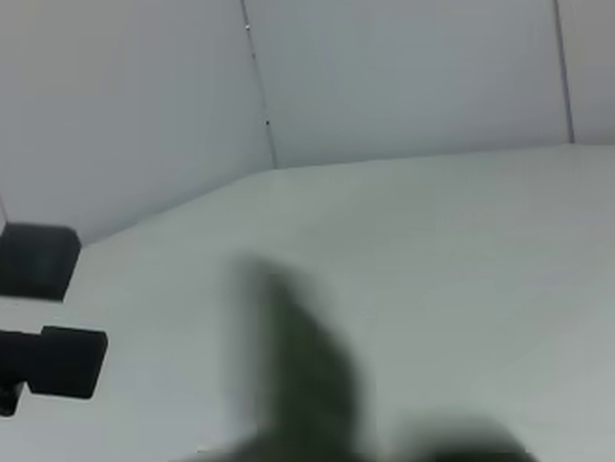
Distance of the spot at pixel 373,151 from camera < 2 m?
yes
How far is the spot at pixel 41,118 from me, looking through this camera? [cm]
Around 112.8 cm.
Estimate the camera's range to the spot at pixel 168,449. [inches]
Approximately 22.6 in.
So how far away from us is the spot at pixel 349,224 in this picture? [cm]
It's roughly 99.8 cm from the lens.
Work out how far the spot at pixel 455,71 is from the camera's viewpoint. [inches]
The depth is 46.2 in.
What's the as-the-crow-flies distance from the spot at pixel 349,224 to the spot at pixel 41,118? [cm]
Just about 34.5 cm.
